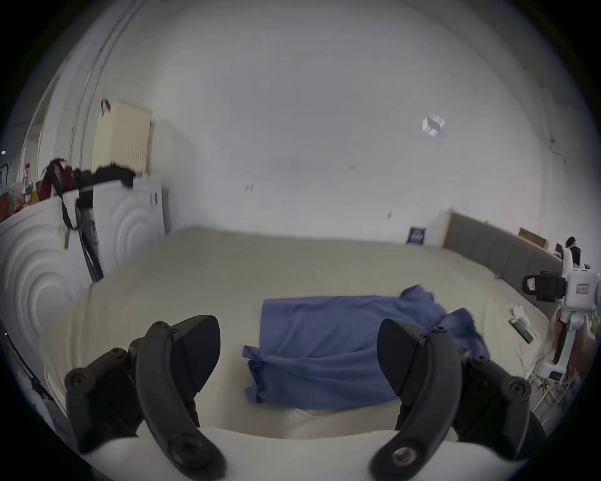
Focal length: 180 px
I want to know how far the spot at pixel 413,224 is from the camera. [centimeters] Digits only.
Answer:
121
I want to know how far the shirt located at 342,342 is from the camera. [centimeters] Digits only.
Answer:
37
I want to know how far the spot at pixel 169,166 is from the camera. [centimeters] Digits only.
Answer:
94
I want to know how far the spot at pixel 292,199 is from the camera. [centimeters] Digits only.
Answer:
109
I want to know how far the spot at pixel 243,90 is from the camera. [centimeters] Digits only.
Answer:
82
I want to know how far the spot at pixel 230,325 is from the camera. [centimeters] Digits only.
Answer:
38
